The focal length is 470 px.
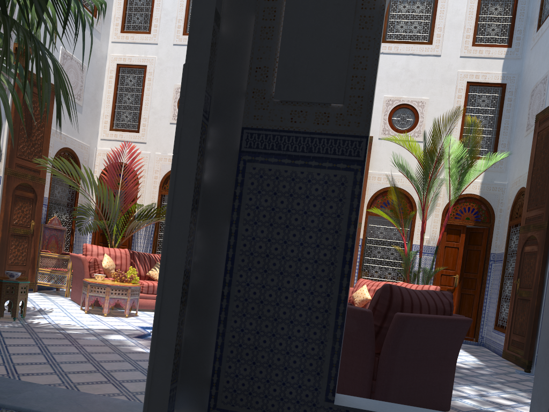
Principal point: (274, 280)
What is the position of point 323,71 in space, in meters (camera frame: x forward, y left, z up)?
(1.70, -0.18, 0.75)

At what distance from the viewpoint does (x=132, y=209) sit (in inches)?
270

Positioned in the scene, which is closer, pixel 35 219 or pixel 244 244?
pixel 244 244

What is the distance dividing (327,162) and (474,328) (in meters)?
5.03

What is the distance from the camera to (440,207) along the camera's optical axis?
6041 mm

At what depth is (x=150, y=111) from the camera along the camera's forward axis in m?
6.75

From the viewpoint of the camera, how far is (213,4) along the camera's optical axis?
1481 millimetres

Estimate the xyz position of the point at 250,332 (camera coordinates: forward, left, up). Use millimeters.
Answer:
(1760, 91, -195)

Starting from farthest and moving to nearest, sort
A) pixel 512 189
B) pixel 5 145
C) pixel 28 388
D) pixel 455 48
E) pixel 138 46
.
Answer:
pixel 138 46 > pixel 455 48 > pixel 512 189 > pixel 5 145 > pixel 28 388

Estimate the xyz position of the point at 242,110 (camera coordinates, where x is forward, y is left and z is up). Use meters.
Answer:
(1.77, 0.12, 0.64)

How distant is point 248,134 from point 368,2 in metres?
0.62

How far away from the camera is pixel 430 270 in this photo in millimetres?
5317

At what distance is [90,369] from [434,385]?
186cm

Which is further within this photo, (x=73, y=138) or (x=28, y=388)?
(x=73, y=138)

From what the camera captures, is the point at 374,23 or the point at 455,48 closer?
the point at 374,23

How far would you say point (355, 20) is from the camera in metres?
1.68

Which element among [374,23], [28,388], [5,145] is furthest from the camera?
[5,145]

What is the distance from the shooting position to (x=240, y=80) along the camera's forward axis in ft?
5.82

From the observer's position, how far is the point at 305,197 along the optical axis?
1.72 meters

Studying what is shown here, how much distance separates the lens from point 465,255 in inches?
242

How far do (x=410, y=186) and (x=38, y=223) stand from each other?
15.4 feet

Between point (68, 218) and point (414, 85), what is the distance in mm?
5020

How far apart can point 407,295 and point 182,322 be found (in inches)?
45.7
